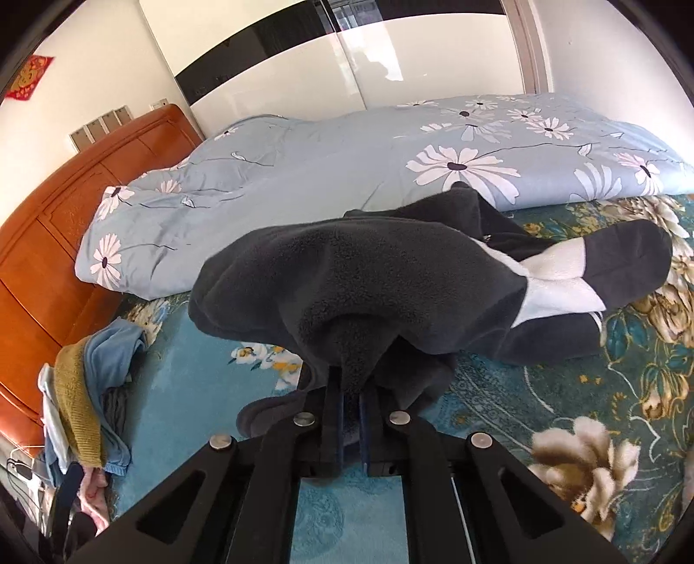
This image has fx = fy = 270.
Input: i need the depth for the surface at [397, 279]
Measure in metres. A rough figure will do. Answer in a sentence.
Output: From the lens, the surface at [397, 279] is about 0.11 m away.
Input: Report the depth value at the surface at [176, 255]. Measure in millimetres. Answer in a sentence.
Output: The surface at [176, 255] has a depth from the camera of 587 mm.
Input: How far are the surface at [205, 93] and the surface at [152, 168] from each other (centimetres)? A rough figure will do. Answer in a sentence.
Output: The distance of the surface at [205, 93] from the surface at [152, 168] is about 79 cm.
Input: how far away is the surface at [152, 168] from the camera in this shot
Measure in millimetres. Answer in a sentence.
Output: Along the camera's viewing axis, the surface at [152, 168] is 890 mm out.
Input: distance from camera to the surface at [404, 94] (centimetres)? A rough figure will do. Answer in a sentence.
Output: In this image, the depth of the surface at [404, 94] is roughly 118 cm.
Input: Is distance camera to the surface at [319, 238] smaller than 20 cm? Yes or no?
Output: Yes.
